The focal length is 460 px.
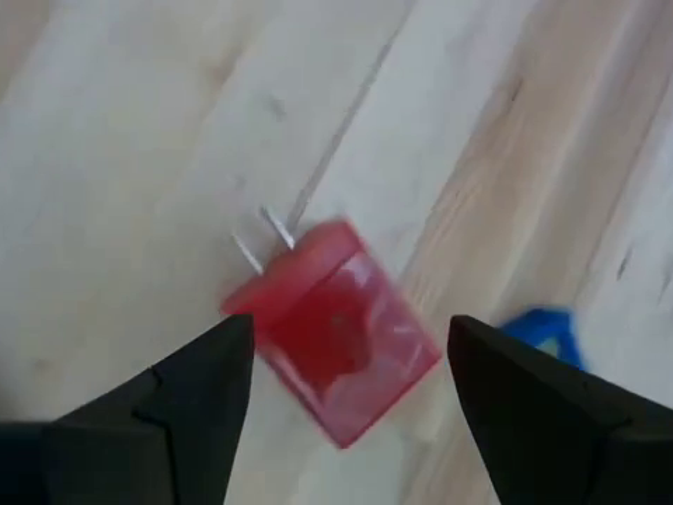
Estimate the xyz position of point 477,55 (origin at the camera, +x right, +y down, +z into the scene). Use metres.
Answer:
(0.054, -0.076, 0.178)

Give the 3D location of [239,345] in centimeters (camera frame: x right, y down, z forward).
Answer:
(-1.9, 1.8, 8.7)

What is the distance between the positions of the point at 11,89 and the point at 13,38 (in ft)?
0.048

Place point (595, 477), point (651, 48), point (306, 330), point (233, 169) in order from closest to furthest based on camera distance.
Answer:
1. point (595, 477)
2. point (306, 330)
3. point (233, 169)
4. point (651, 48)

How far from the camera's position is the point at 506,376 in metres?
0.081

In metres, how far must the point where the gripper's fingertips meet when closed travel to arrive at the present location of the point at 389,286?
0.031

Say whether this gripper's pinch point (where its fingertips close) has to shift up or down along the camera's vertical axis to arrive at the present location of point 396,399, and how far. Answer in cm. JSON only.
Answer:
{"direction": "down", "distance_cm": 2.5}

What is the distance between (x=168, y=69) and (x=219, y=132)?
2.5cm

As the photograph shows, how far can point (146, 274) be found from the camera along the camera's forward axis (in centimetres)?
13.9

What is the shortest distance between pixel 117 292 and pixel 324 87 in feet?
0.318

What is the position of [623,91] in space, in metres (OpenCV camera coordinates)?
(0.124, -0.070, 0.203)

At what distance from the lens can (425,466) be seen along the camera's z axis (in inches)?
6.80

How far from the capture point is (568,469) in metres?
0.066

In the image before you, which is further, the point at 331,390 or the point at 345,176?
the point at 345,176

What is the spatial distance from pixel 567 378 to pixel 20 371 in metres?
0.141

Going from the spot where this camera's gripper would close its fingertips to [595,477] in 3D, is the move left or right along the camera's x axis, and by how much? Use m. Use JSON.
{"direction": "right", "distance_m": 0.030}

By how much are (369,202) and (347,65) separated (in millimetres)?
49

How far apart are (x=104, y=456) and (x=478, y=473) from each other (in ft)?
0.565

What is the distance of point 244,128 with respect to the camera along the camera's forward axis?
14.9 centimetres

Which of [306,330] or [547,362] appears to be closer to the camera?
[547,362]

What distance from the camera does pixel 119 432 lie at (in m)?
0.046

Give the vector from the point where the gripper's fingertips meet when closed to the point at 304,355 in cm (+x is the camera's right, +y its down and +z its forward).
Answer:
(-1.3, 1.0, 1.7)

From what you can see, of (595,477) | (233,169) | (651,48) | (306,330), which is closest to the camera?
(595,477)

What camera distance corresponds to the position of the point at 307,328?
0.418 feet

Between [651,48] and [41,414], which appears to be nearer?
[41,414]

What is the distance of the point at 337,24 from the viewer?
0.159 meters

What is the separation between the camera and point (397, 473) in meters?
0.169
